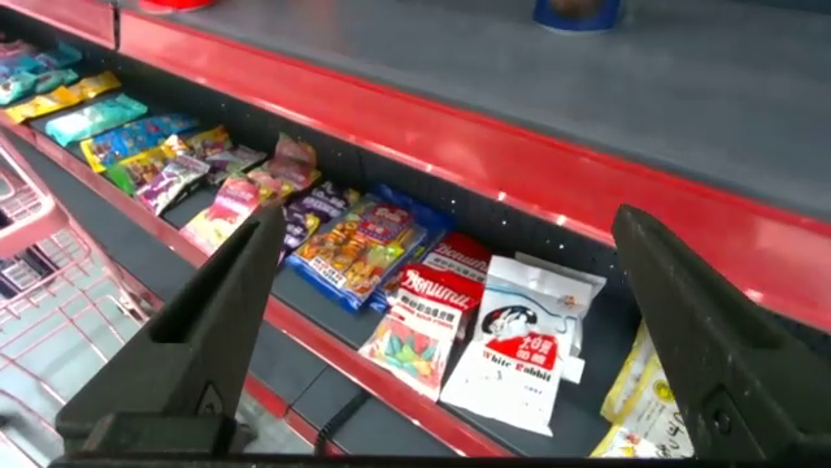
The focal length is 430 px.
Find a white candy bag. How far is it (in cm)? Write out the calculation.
Location: (503, 382)
Opposite edges: (495, 418), (542, 269)
Span in the image = sqrt((542 - 495)**2 + (418 - 269)**2) = 156 px
True span ~ 21.2 cm
Distance = focal length * true span / span in the image = 430 * 21.2 / 156 = 58.4 cm
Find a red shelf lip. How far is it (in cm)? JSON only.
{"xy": [566, 182], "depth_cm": 22.0}
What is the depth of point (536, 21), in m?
0.354
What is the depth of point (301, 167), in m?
0.912
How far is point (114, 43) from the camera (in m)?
0.419
